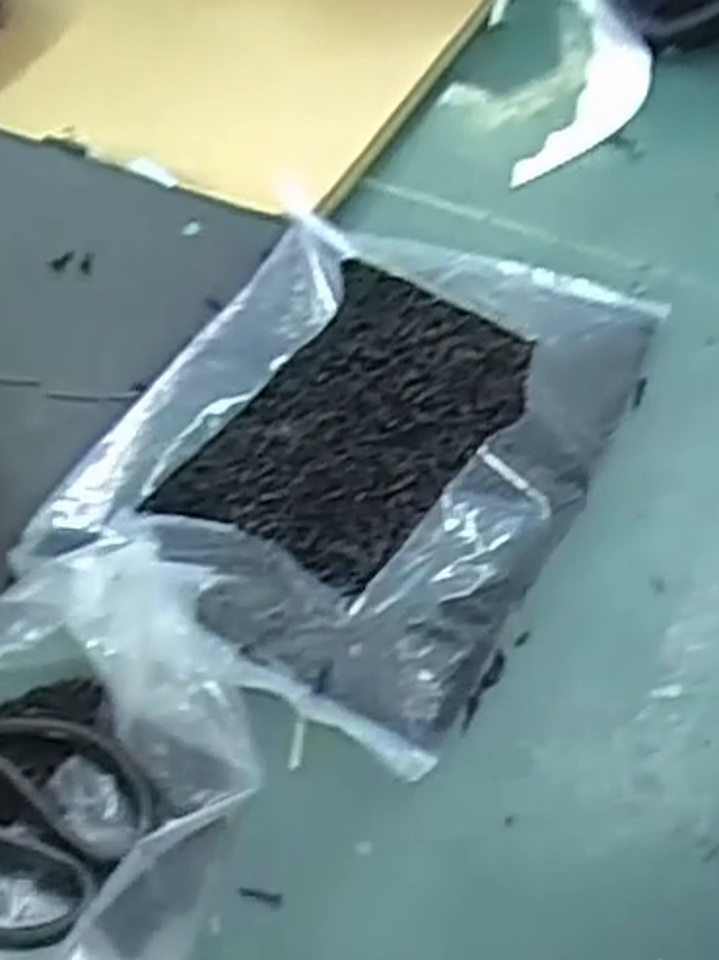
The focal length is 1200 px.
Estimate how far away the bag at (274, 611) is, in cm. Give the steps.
Edges: (542, 270), (305, 720)
True span ≈ 25.4 cm
Span in pixels = √((542 − 305)² + (720 − 270)²) = 509 px
Distance = focal length × true span / span in pixels = 1200 × 25.4 / 509 = 59.9 cm
